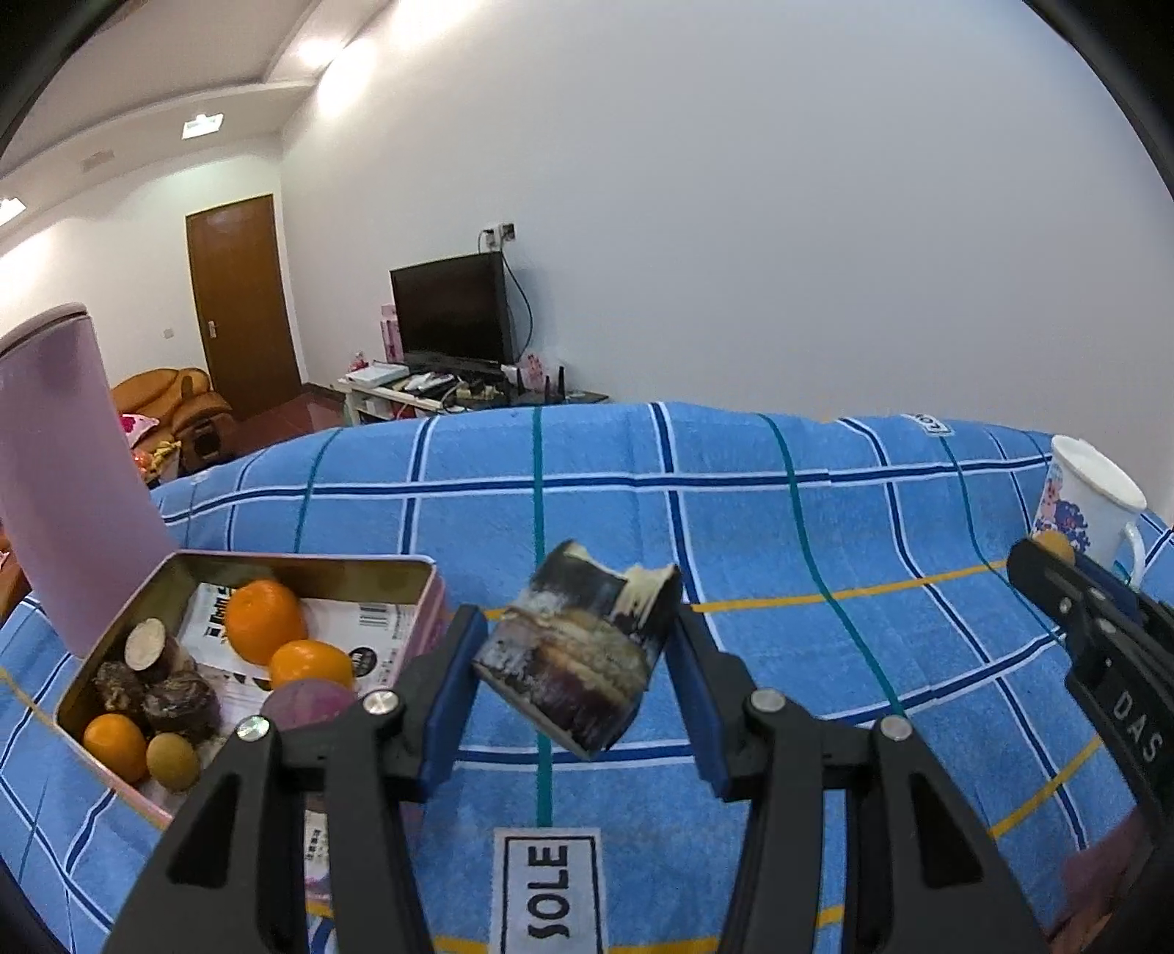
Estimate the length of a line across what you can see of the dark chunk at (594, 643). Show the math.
Real size: about 3.4 cm
Edges: (515, 600), (651, 675)
Apparent size = sqrt((651 - 515)^2 + (675 - 600)^2) = 155 px
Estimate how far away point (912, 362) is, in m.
0.87
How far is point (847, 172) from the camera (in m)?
0.74
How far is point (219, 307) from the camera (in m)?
2.71
